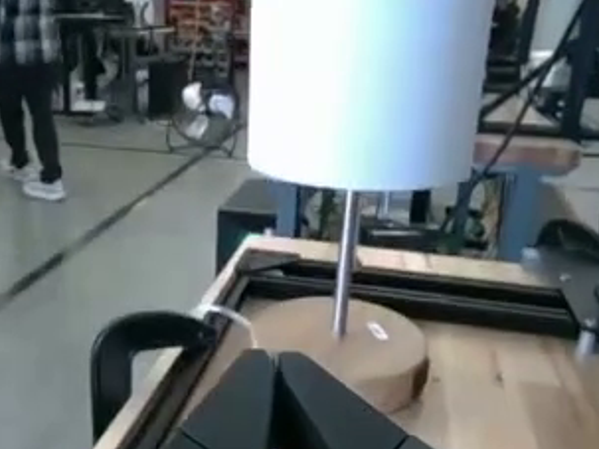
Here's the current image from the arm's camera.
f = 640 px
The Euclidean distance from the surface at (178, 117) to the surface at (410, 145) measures 5.24 m.
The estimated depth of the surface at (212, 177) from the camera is 4.54 m.
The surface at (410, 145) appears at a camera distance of 0.41 m.
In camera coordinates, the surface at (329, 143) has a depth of 0.41 m.
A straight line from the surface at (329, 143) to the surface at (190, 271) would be 2.50 m long.
